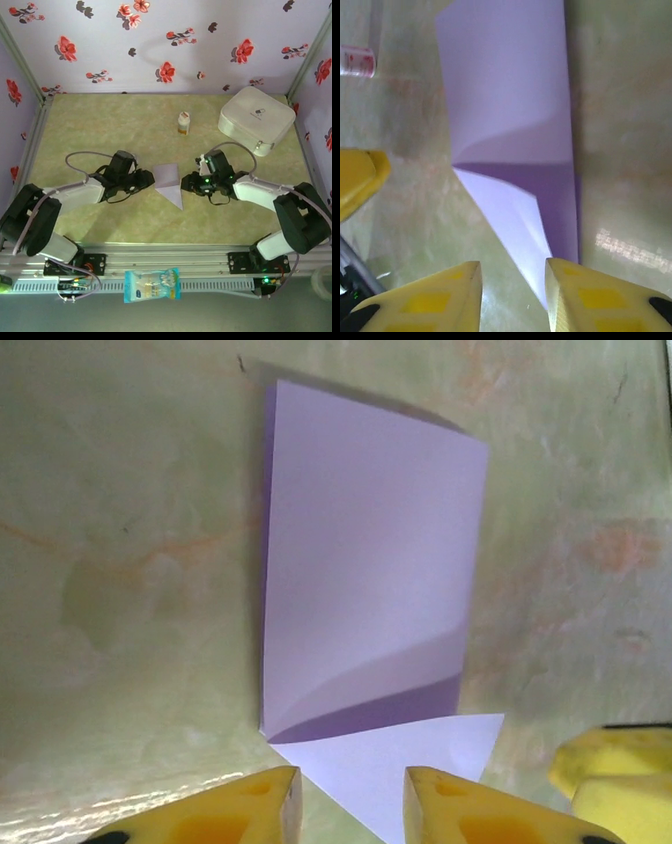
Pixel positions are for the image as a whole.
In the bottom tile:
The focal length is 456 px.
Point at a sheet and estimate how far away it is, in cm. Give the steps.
Pixel: (371, 560)
Edges: (381, 407), (381, 839)
Size in the image = 839 − 407 = 432 px
Real size ≈ 16.4 cm
Depth = focal length × real size / size in the image = 456 × 16.4 / 432 = 17.3 cm
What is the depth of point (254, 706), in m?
0.14
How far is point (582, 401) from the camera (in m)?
0.26
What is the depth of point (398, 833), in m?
0.19
